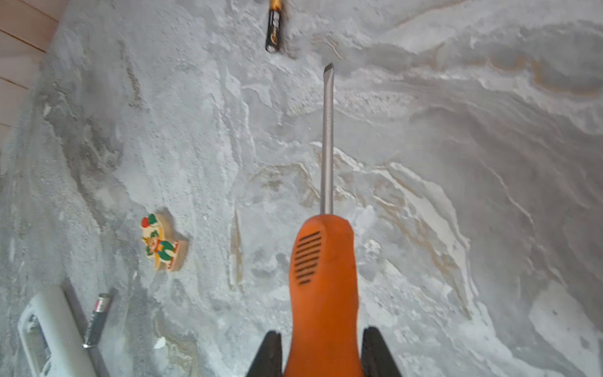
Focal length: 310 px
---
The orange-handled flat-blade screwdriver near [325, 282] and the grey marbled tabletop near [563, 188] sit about 12 cm from each other.
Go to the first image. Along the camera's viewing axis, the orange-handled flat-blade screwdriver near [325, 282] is 8 cm out.
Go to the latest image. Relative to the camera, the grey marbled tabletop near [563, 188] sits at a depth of 13 cm.
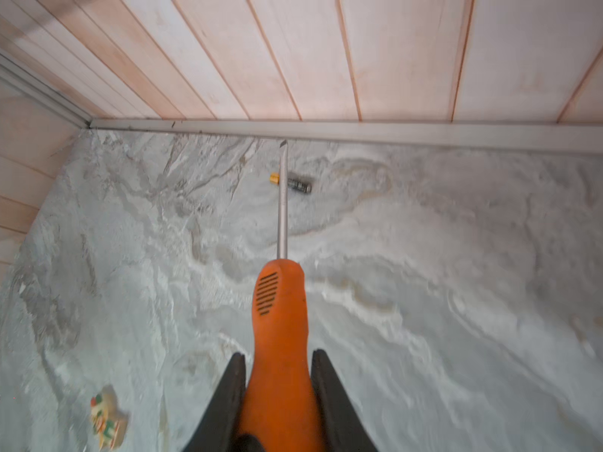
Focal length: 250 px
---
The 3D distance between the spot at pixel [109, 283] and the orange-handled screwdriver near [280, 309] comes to 33 cm.
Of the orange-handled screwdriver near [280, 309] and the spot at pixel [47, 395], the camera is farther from the spot at pixel [47, 395].
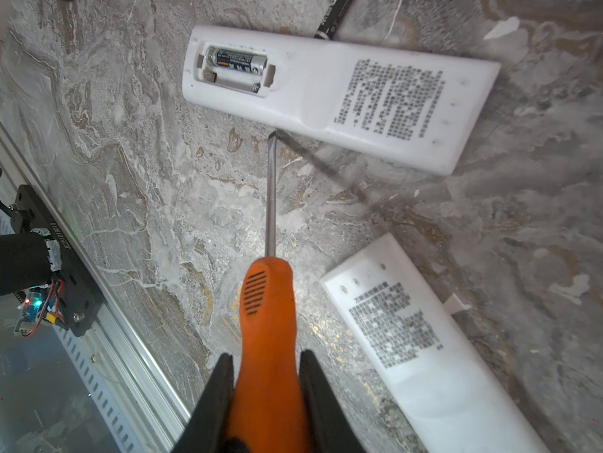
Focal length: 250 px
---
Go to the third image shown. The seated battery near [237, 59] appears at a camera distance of 16 cm.
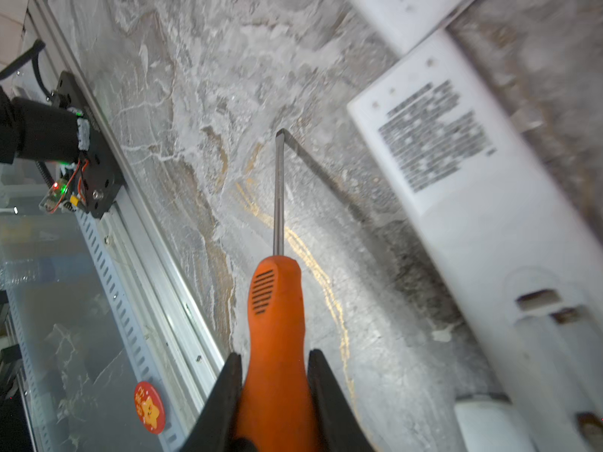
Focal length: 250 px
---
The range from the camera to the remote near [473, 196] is 11 cm.
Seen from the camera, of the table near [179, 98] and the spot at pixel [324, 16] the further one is the table near [179, 98].
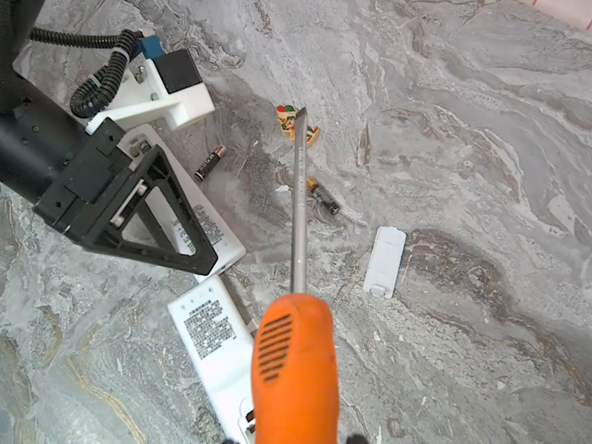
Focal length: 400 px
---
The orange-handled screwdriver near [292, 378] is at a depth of 8 cm.
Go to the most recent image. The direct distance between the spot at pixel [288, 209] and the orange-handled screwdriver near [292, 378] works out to 30 cm.
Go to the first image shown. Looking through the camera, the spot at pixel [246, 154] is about 23 cm away.
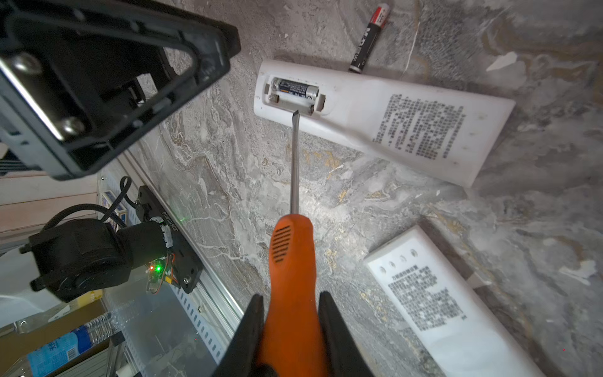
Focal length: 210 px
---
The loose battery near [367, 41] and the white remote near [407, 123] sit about 7 cm from each other.
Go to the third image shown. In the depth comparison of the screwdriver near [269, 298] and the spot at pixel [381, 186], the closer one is the screwdriver near [269, 298].
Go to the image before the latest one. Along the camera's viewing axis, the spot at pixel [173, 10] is 53 cm out.
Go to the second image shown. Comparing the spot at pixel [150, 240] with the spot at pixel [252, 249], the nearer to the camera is the spot at pixel [252, 249].
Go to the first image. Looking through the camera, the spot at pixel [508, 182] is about 14 cm away.
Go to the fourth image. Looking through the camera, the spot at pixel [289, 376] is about 7 cm away.
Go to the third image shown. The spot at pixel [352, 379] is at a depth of 17 cm.
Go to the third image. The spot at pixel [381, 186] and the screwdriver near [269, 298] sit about 10 cm from each other.
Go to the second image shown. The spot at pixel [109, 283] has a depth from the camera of 30 cm.
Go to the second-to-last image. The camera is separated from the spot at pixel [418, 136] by 41 cm.
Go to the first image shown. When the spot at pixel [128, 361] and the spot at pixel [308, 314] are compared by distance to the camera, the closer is the spot at pixel [308, 314].
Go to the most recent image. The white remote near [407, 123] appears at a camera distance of 14 cm.
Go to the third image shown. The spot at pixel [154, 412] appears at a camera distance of 24 cm.
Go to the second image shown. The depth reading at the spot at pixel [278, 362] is 7 cm.
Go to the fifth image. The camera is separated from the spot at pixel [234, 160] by 41 cm.
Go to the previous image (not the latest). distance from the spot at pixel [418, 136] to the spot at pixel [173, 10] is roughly 36 cm
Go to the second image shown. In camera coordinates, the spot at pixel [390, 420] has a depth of 16 cm.
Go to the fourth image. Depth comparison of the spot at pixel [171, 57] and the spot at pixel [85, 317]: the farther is the spot at pixel [85, 317].
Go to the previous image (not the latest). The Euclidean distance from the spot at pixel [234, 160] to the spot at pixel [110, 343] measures 20 cm.
